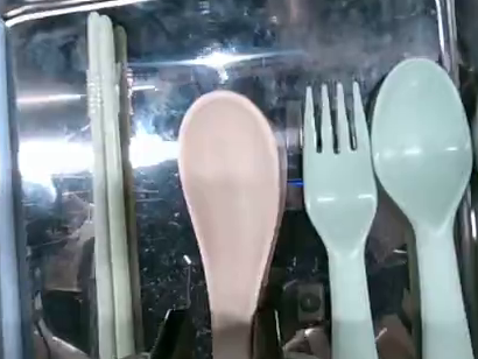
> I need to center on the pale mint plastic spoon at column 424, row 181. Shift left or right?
right
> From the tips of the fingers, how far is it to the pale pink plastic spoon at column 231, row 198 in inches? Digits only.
1.8
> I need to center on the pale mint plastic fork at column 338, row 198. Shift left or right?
right
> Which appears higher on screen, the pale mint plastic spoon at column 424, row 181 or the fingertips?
the pale mint plastic spoon at column 424, row 181
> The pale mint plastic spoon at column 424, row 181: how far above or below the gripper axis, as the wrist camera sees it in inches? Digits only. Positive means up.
+2.0
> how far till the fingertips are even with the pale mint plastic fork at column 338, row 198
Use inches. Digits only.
0.3
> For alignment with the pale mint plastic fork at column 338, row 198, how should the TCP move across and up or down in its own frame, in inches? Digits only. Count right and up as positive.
+1.6, +1.7
